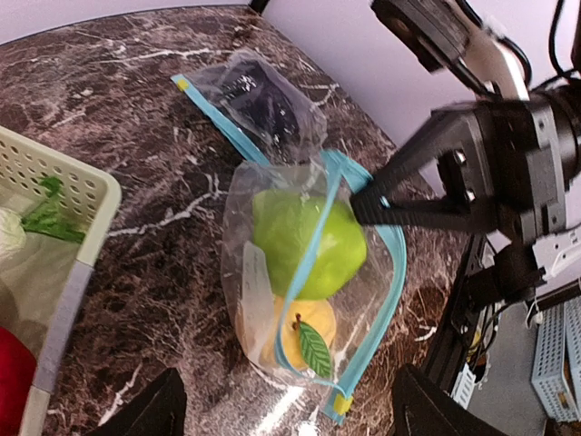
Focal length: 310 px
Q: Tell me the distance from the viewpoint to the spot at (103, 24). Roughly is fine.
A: 0.37m
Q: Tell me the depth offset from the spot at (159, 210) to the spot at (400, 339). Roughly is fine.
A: 0.07m
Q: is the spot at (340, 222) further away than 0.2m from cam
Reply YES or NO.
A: NO
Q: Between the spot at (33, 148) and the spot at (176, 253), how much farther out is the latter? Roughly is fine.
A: 0.11m
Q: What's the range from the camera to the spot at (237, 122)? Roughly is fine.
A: 0.35m
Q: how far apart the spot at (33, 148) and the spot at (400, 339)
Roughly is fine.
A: 0.43m
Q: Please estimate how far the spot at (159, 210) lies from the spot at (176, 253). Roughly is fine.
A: 0.05m
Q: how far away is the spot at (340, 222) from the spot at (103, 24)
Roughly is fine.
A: 0.48m
